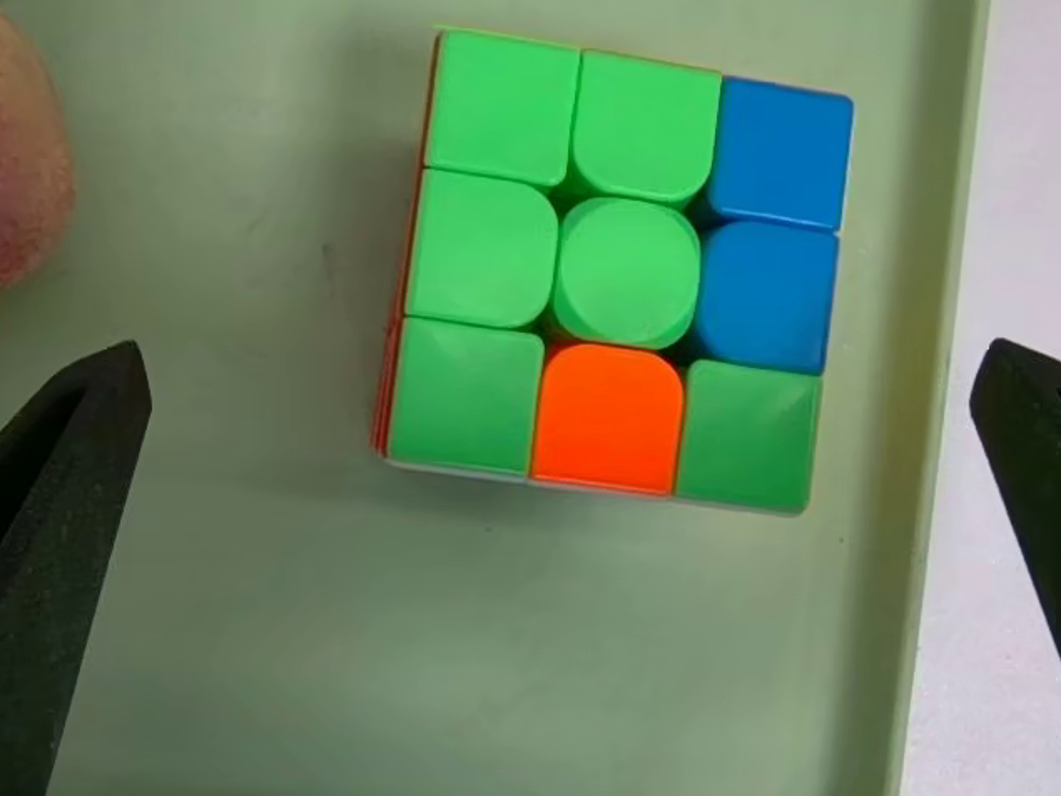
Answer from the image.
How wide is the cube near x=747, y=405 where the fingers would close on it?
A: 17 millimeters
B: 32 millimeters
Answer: A
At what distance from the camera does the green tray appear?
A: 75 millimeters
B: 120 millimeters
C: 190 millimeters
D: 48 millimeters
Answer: C
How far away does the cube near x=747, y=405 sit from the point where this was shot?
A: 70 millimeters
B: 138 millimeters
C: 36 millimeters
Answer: B
